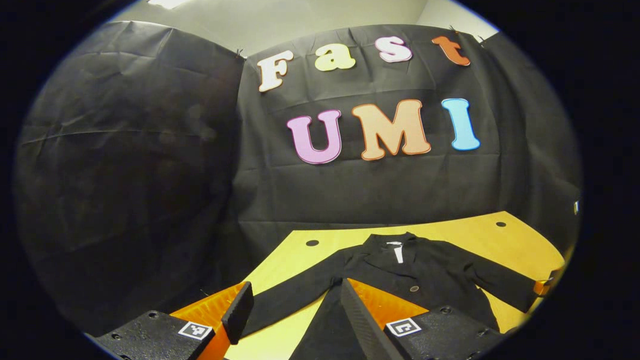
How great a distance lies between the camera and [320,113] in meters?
0.755

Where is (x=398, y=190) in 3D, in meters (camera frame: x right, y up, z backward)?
(0.310, -0.044, -0.706)

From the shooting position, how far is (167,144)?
0.483 meters

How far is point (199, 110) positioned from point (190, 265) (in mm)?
702

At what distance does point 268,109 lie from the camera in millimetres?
824

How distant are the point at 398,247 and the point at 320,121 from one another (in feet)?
1.992

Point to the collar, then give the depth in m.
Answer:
(396, 245), 0.412 m

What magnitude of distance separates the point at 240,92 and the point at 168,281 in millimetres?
1043

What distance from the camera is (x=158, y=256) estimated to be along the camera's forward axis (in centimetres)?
39.0

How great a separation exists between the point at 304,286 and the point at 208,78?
962mm

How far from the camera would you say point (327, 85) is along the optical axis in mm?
729

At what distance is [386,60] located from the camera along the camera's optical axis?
636 mm

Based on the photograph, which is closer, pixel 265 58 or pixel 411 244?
pixel 411 244

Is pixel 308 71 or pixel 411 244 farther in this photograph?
pixel 308 71

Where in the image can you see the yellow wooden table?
(476,229)

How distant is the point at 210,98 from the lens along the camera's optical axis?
26.55 inches

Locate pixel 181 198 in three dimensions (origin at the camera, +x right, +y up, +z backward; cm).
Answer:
(-48.3, -6.8, -53.4)

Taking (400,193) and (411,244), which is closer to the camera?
(411,244)

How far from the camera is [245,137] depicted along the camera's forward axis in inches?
33.71

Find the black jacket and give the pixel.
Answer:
[410, 271]
